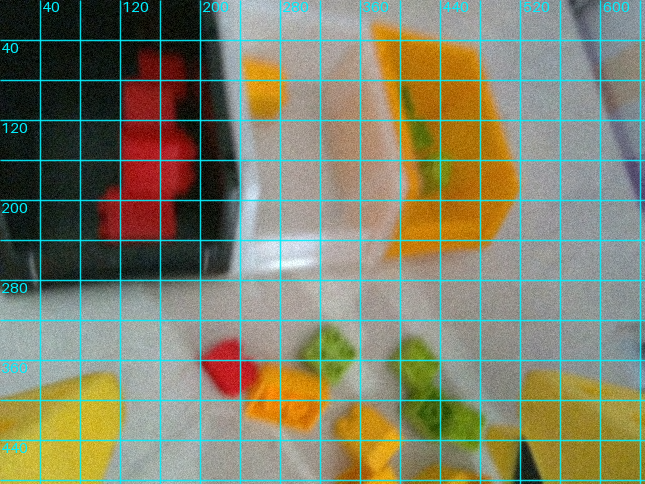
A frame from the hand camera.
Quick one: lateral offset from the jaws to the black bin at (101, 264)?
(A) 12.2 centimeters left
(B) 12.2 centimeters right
(A) 12.2 centimeters left
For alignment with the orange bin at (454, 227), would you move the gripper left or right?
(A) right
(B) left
(A) right
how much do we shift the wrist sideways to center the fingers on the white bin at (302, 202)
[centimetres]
1.2 centimeters left.
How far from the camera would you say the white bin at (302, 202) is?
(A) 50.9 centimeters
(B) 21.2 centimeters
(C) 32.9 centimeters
(C) 32.9 centimeters
